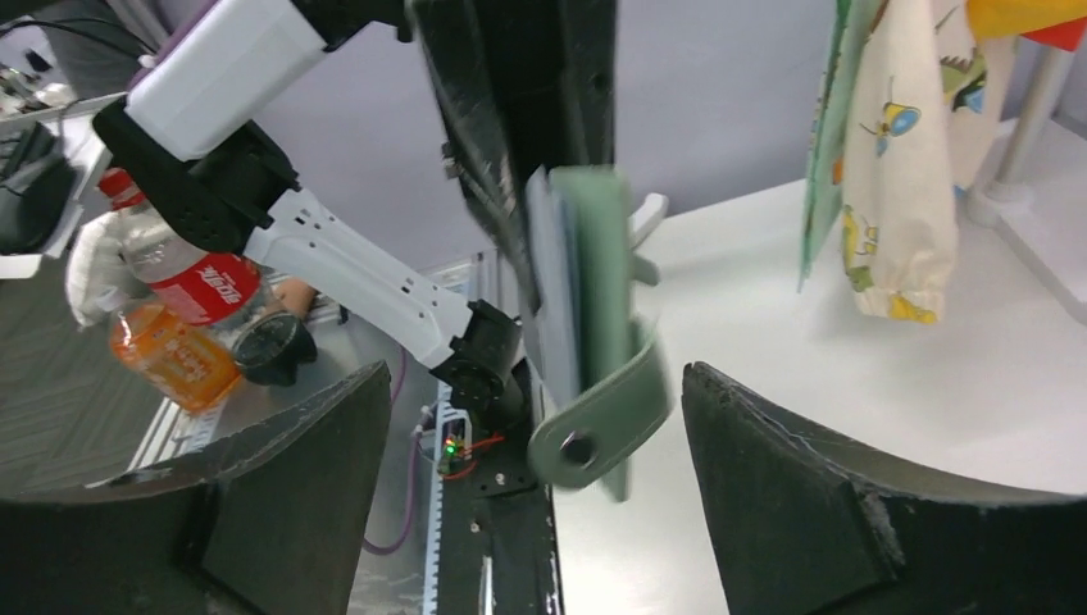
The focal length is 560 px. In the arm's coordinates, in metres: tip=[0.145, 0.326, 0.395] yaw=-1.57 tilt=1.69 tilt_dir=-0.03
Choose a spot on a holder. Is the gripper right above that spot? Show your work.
Holder: pixel (595, 282)
Where the gripper would land: below the image
Offset right in the image ≈ 0.019 m
Offset up in the image ≈ 0.029 m
Image right, in the arm's axes = (cos(yaw), sin(yaw)) = (cos(-1.57), sin(-1.57)) = (0.001, -1.000)
Image up, in the arm's axes = (-sin(yaw), cos(yaw)) = (1.000, 0.001)
Move = offset right * image right + offset up * image up = 0.019 * (0.001, -1.000) + 0.029 * (1.000, 0.001) = (0.029, -0.019) m
New position = tip + move = (0.145, 0.326) + (0.029, -0.019) = (0.174, 0.307) m
Distance to move = sqrt(0.029^2 + (-0.019)^2) = 0.035 m
Lined up (within 0.02 m)? 0.035 >= 0.02, so no
